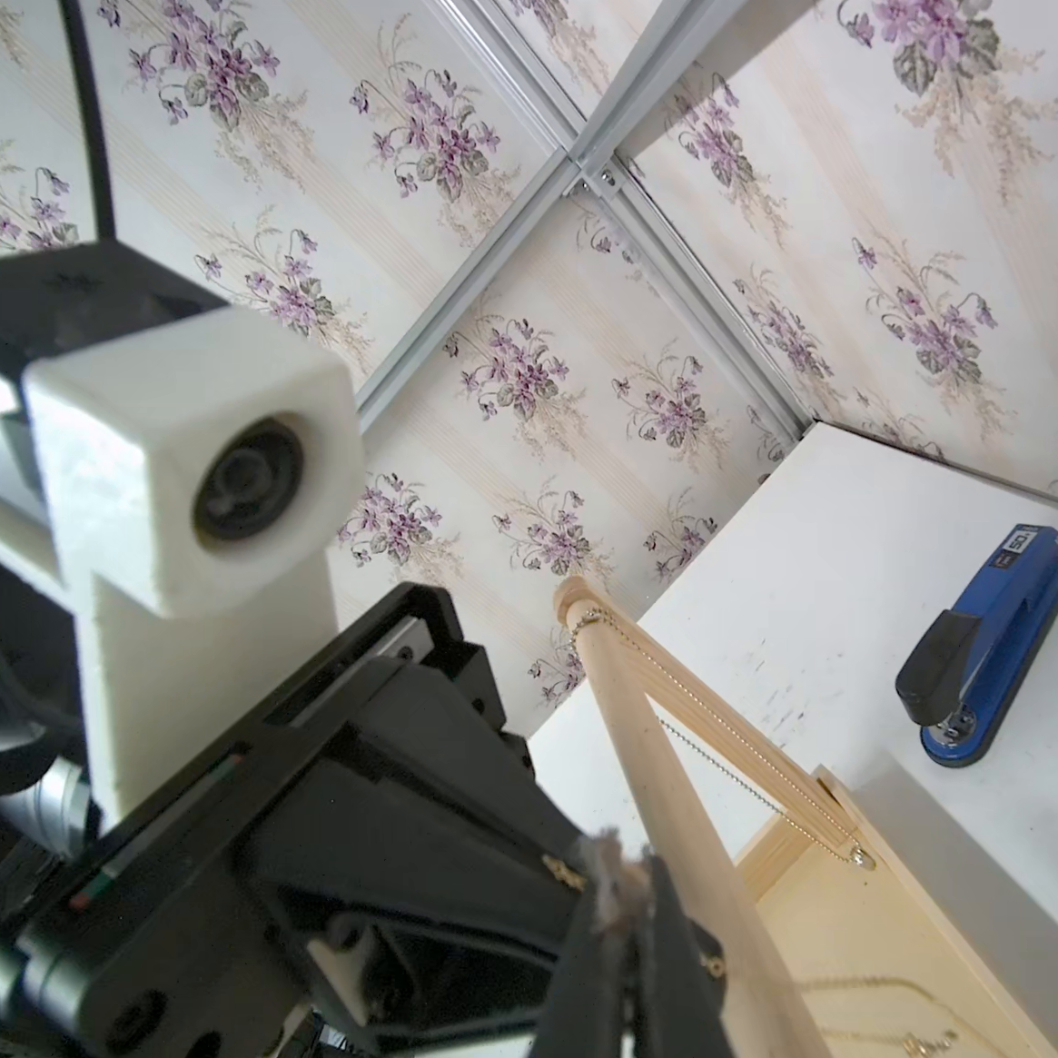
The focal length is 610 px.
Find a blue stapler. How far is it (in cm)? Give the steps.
Position in the image: (972, 656)
Endpoints: (924, 747), (1038, 526)
Apparent size = sqrt((1038 - 924)^2 + (747 - 526)^2) = 249 px
Physical size ≈ 15.0 cm
Distance = focal length * physical size / apparent size = 610 * 15.0 / 249 = 36.7 cm
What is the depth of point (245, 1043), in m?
0.116
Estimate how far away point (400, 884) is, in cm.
10.2
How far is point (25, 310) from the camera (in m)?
0.076
